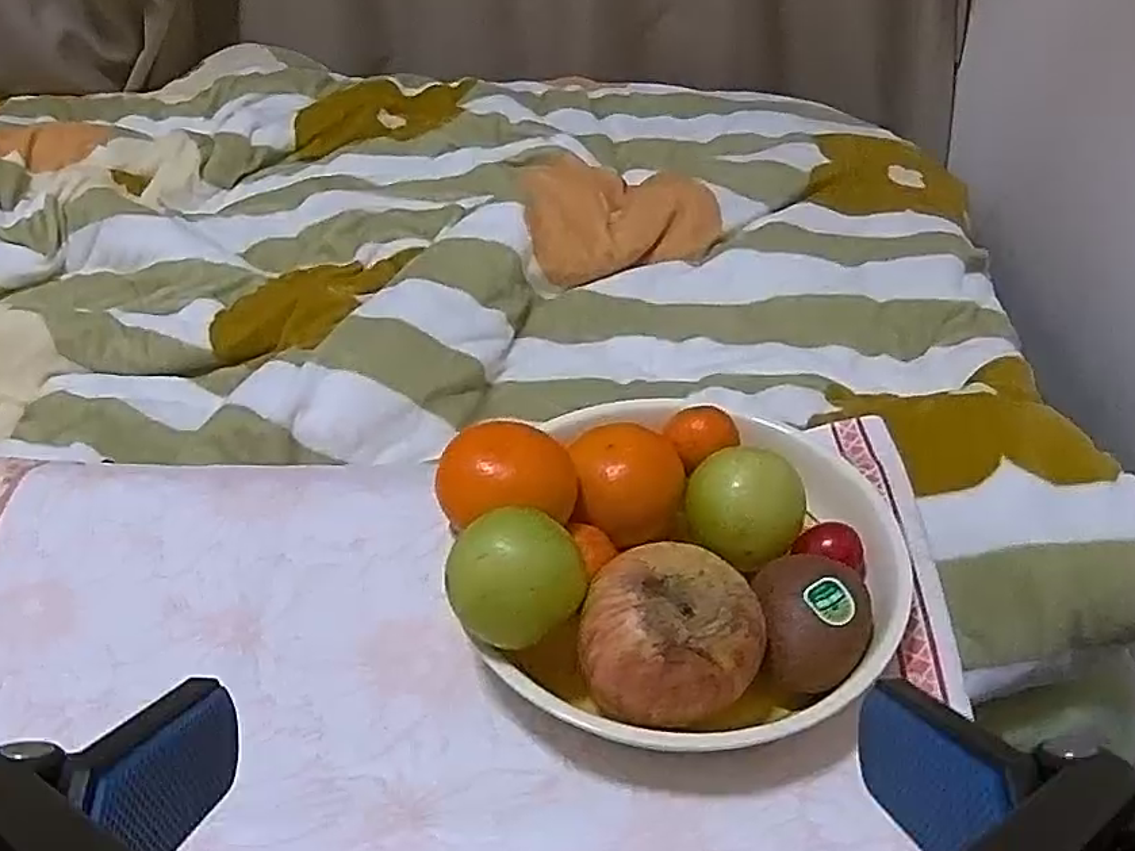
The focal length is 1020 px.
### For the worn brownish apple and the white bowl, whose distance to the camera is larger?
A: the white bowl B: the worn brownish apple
A: the white bowl

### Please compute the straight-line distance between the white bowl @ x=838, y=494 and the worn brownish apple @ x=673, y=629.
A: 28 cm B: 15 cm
B: 15 cm

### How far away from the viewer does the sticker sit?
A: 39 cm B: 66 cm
A: 39 cm

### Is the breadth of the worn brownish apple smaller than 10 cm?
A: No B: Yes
B: Yes

